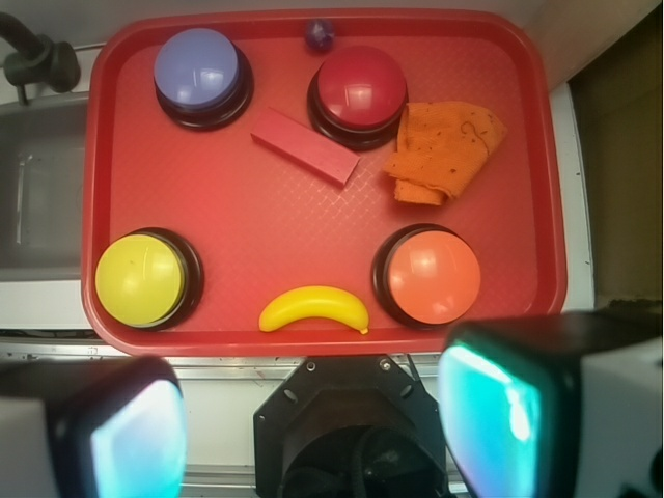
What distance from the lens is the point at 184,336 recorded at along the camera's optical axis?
0.970 ft

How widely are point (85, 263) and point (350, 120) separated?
264 mm

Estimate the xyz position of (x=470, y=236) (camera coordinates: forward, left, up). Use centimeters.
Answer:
(30.4, -13.9, 1.6)

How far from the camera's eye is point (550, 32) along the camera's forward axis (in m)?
0.28

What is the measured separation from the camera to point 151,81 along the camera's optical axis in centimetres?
32.4

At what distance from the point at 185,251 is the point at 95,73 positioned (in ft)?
0.66

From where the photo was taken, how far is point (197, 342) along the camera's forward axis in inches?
11.32

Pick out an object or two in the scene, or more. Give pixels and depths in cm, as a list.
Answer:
- cloth (446, 151): 28.4 cm

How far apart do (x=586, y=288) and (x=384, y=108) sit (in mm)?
251

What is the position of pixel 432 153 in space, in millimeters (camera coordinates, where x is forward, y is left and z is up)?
(288, -99, 86)

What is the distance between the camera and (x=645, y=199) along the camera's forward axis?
10.34 inches

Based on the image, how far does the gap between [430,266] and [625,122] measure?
228 mm

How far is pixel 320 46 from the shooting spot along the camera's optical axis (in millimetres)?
315

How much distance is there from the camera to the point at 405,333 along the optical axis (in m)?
0.29

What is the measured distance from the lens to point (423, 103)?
0.29 m
